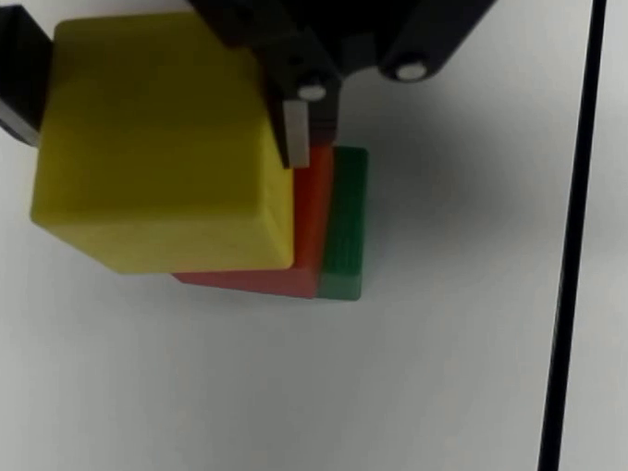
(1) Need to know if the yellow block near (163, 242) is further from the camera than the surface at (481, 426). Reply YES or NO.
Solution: NO
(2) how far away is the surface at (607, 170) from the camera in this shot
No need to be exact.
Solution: 284mm
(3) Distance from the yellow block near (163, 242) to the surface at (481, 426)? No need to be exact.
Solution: 162mm
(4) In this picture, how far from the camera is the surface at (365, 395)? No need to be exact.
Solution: 259mm
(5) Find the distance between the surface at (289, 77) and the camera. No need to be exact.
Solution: 122mm
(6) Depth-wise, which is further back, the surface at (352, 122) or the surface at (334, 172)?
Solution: the surface at (352, 122)
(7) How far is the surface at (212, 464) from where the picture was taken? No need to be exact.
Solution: 254mm
